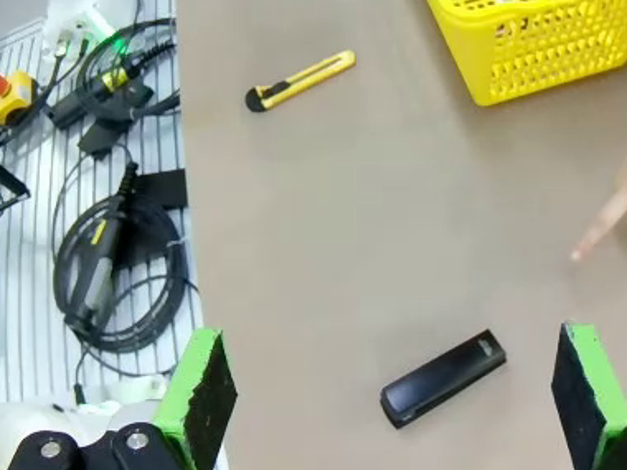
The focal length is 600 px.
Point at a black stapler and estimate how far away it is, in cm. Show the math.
Pixel: (444, 380)
Edge pixels: (384, 413), (498, 343)
Apparent size = sqrt((498 - 384)**2 + (413 - 343)**2) = 134 px
True size ~ 11.9 cm
Depth = focal length * true size / apparent size = 600 * 11.9 / 134 = 53.3 cm
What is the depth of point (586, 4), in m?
0.516
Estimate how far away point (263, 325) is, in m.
0.612
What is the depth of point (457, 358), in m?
0.504
